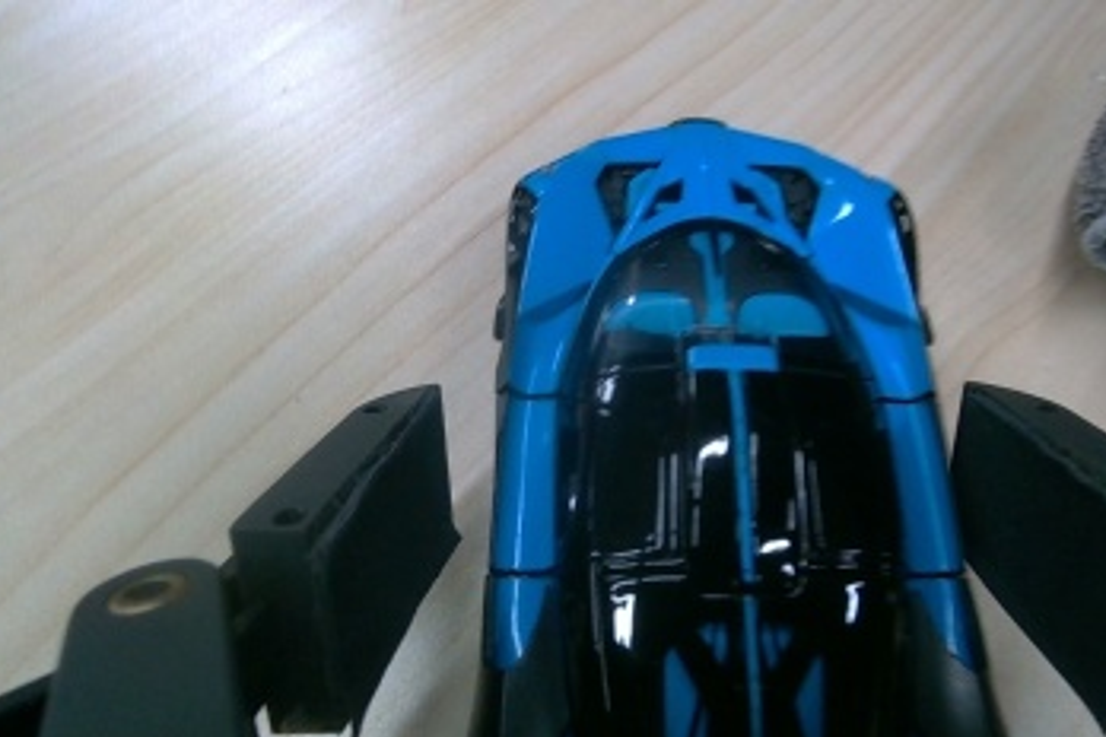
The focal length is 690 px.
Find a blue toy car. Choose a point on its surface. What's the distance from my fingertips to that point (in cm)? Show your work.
Where the fingertips would meet: pixel (692, 421), depth ≈ 11.2 cm
Blue toy car: pixel (729, 614), depth ≈ 6.6 cm
Ahead = object depth - fingertip depth = 6.6 - 11.2 = -4.6 cm
Right of the fingertips ≈ -0.1 cm
Down from the fingertips ≈ 1.6 cm
Total distance = √(ahead² + right² + down²) = √((-4.6)² + (-0.1)² + 1.6²) = 4.9 cm
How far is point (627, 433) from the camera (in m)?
0.082
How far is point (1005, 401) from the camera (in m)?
0.084
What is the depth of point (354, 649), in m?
0.068
